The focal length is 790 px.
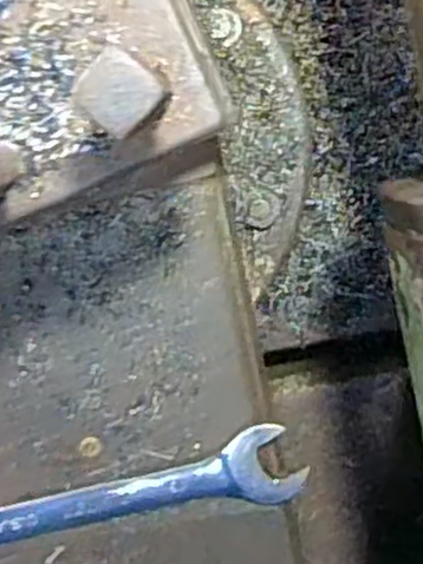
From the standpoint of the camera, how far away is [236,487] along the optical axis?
30.6cm

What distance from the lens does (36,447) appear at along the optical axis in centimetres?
31.7

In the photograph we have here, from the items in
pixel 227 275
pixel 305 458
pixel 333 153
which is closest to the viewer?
pixel 227 275

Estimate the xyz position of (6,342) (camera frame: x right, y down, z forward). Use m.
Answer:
(-0.079, 0.023, 0.308)

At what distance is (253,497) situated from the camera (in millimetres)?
307

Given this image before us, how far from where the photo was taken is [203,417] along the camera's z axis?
30.8cm

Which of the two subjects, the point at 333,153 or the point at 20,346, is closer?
the point at 20,346

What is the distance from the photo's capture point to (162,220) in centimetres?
29.3

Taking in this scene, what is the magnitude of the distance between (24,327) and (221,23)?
0.147 m

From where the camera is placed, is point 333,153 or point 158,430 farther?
point 333,153

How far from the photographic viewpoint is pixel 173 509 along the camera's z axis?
1.035ft

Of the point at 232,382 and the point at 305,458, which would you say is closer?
the point at 232,382

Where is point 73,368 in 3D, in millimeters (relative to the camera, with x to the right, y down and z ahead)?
(-53, 32, 309)

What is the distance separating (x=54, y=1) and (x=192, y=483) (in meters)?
0.200

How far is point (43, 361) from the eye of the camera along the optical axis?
309 millimetres

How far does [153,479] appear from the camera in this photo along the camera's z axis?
314 mm

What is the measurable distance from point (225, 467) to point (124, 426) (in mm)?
41

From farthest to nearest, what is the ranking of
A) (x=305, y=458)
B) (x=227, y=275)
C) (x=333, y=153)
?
(x=305, y=458), (x=333, y=153), (x=227, y=275)

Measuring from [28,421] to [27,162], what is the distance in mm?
164

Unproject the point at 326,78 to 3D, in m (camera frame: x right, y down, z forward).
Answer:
(0.050, -0.090, 0.337)

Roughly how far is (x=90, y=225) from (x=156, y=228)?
0.025 m

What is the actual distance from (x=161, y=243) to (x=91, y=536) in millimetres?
118

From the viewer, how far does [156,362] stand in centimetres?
30.5
